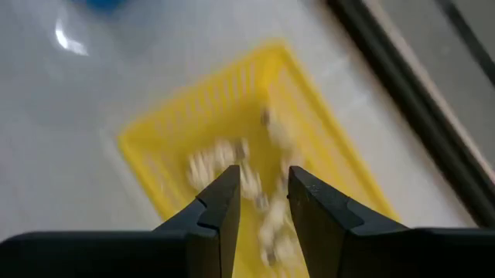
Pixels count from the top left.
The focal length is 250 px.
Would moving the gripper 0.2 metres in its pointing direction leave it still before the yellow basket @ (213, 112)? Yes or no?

No.

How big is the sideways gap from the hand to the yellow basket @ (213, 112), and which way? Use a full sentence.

Measured sideways from the fingers, the position of the yellow basket @ (213, 112) is 3.5 centimetres to the left.

